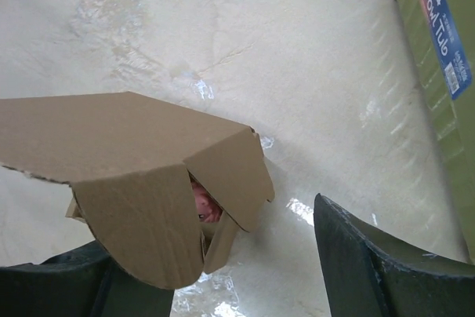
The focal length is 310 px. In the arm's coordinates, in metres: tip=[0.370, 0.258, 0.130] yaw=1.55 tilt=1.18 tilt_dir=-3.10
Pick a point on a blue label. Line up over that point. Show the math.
Blue label: pixel (455, 66)
Where the gripper would land: (269, 226)
Offset right in the picture ≈ 0.122 m
Offset up in the picture ≈ 0.085 m
Picture right, in the arm's axes = (cos(yaw), sin(yaw)) = (cos(1.55), sin(1.55)) = (0.021, 1.000)
Picture up, in the arm's axes = (-sin(yaw), cos(yaw)) = (-1.000, 0.021)
Move = offset right × picture right + offset up × picture up = 0.122 × (0.021, 1.000) + 0.085 × (-1.000, 0.021) = (-0.082, 0.124) m
Target = tip + move = (0.370, 0.258) + (-0.082, 0.124) = (0.288, 0.382) m
Length of the move = √((-0.082)² + 0.124²) = 0.149 m
Already lined up (within 0.02 m)? 0.149 ≥ 0.02, so no
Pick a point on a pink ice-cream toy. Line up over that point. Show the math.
Pink ice-cream toy: pixel (209, 211)
Where the gripper would land: (269, 226)
Offset right in the picture ≈ -0.035 m
Offset up in the picture ≈ 0.004 m
Picture right, in the arm's axes = (cos(yaw), sin(yaw)) = (cos(1.55), sin(1.55)) = (0.021, 1.000)
Picture up, in the arm's axes = (-sin(yaw), cos(yaw)) = (-1.000, 0.021)
Move = offset right × picture right + offset up × picture up = -0.035 × (0.021, 1.000) + 0.004 × (-1.000, 0.021) = (-0.005, -0.035) m
Target = tip + move = (0.370, 0.258) + (-0.005, -0.035) = (0.365, 0.223) m
Length of the move = √((-0.005)² + (-0.035)²) = 0.035 m
Already lined up (within 0.02 m)? 0.035 ≥ 0.02, so no
